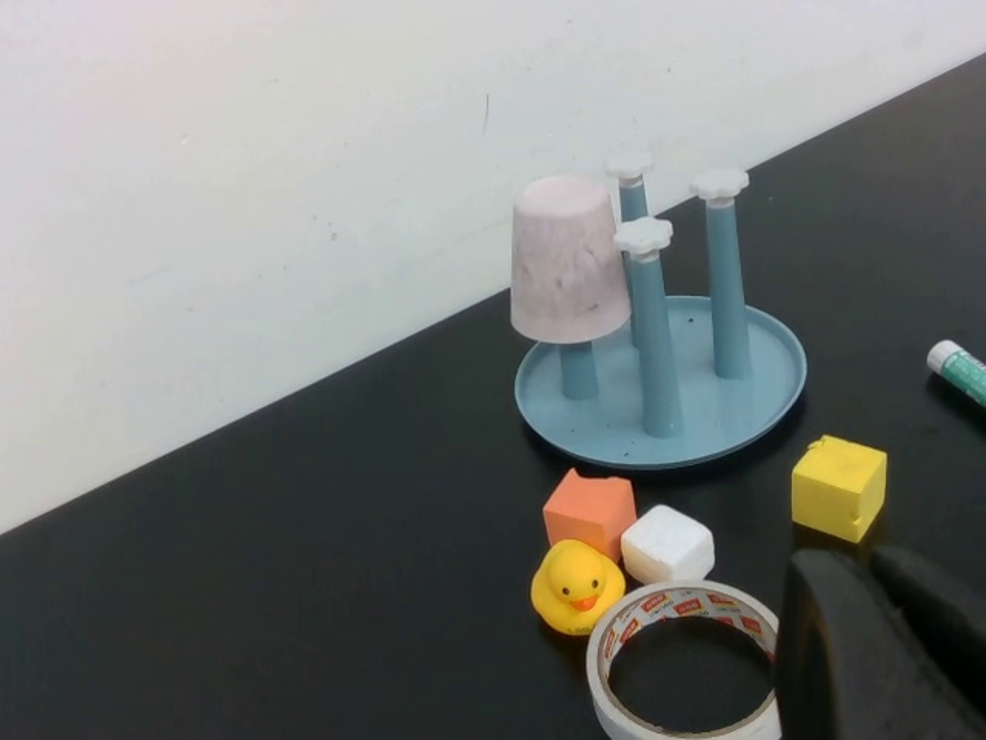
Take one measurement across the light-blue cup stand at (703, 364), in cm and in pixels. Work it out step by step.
Real size ≈ 12.3 cm
Edges: (632, 295), (770, 430)
Size in the image = √((770 − 632)² + (430 − 295)²) = 193 px
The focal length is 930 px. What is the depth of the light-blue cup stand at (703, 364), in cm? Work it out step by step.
Distance = focal length × real size / size in the image = 930 × 12.3 / 193 = 59.3 cm
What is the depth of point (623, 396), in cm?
62.9
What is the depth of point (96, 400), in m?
0.615
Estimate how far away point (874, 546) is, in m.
0.487
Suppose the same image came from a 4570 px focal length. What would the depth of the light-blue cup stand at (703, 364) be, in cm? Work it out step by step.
Distance = focal length × real size / size in the image = 4570 × 12.3 / 193 = 291.2 cm
